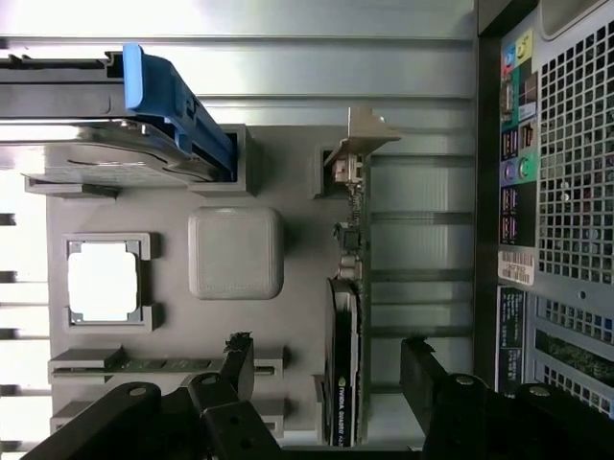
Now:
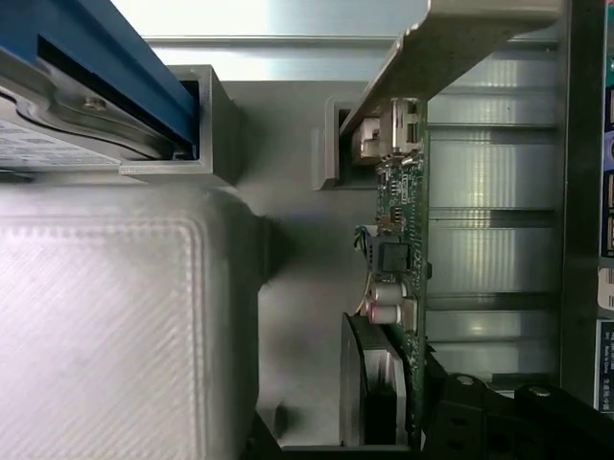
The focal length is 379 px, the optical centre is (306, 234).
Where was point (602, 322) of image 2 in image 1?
[501, 287]
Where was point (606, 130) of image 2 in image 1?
[502, 160]
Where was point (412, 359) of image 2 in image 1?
[360, 295]
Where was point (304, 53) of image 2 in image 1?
[302, 105]
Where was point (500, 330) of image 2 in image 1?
[438, 295]
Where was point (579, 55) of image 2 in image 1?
[484, 110]
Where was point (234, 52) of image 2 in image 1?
[254, 104]
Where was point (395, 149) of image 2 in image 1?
[350, 180]
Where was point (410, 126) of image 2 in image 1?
[357, 168]
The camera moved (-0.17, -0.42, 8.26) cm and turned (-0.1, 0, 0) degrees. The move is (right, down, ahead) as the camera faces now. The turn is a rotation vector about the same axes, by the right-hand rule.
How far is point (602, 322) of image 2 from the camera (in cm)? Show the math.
Same point in image 1: (501, 287)
Lens distortion: small
Corrected for the turn = (501, 287) rotated by (0.1, 0, 0) degrees = (501, 286)
Shift in x = 501 - 602 = -101 px
Pixels from centre = 501 - 306 = 195 px
Depth = (focal length × move right - pixels from centre × move ahead) / shift = (379 × (-0.17) - 195 × 8.26) / (-101) = (-64.43 - 1610.7) / (-101) = -1675.13 / (-101) = 16.6 cm
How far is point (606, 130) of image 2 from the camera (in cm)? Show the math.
Same point in image 1: (502, 160)
Lens distortion: small
Corrected for the turn = (502, 160) rotated by (0.1, 0, 0) degrees = (502, 159)
Shift in x = 502 - 606 = -104 px
Pixels from centre = 502 - 306 = 196 px
Depth = (focal length × move right - pixels from centre × move ahead) / shift = (379 × (-0.17) - 196 × 8.26) / (-104) = (-64.43 - 1618.96) / (-104) = -1683.39 / (-104) = 16.2 cm
